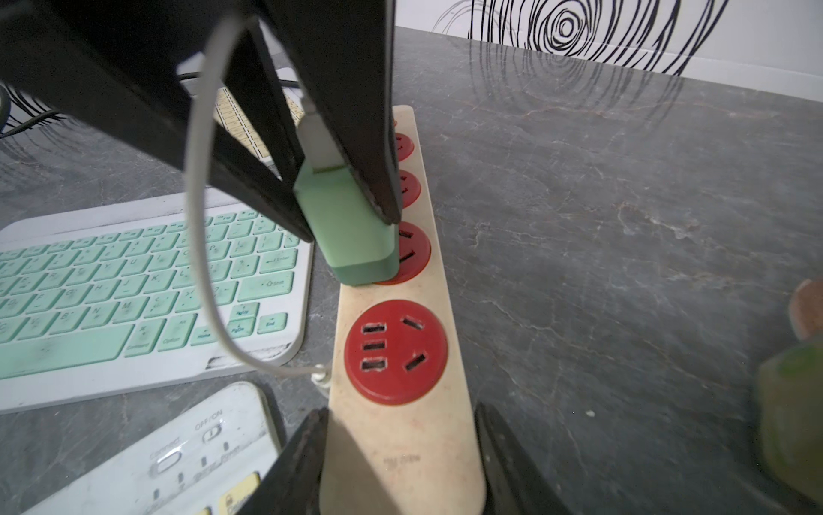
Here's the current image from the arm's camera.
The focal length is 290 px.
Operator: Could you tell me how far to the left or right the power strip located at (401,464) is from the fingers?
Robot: Left 1 millimeter
